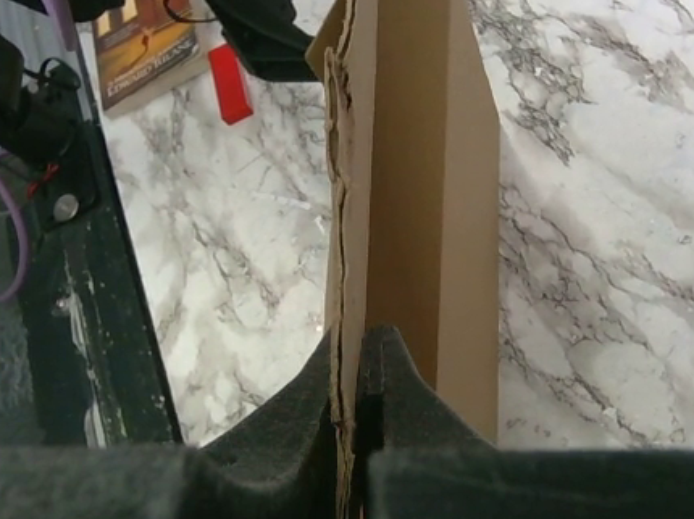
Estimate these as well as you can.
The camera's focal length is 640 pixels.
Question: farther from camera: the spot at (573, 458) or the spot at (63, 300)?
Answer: The spot at (63, 300).

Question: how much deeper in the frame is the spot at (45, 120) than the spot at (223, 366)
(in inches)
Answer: Approximately 4.4 in.

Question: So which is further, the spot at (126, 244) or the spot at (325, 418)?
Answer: The spot at (126, 244).

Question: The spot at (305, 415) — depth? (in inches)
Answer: Approximately 3.6 in.

